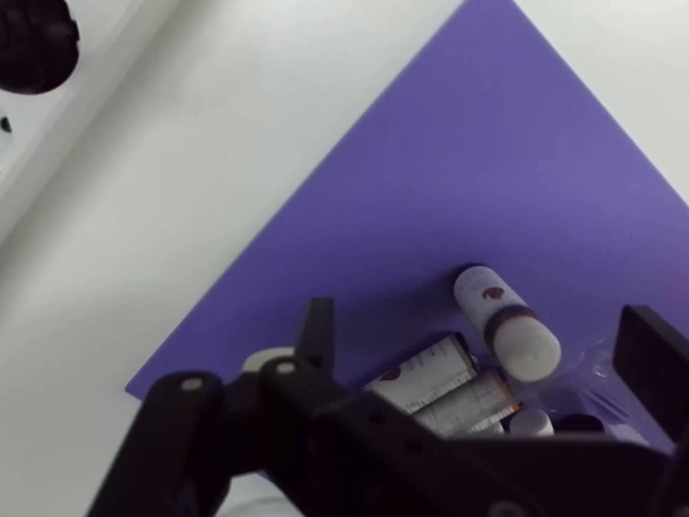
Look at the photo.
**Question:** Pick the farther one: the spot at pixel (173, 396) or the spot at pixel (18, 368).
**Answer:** the spot at pixel (18, 368)

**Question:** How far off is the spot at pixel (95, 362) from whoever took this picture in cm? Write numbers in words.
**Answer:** twenty-seven centimetres

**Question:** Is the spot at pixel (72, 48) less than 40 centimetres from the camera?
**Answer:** yes

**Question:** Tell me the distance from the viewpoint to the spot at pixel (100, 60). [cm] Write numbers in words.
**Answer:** nineteen centimetres

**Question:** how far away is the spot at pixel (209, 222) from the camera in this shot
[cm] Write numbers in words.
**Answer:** twenty-five centimetres

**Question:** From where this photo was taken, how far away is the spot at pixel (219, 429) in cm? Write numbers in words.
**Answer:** eleven centimetres

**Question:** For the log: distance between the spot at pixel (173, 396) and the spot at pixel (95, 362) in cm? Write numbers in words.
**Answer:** eighteen centimetres

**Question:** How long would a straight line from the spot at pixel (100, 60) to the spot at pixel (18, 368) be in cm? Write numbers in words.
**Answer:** sixteen centimetres

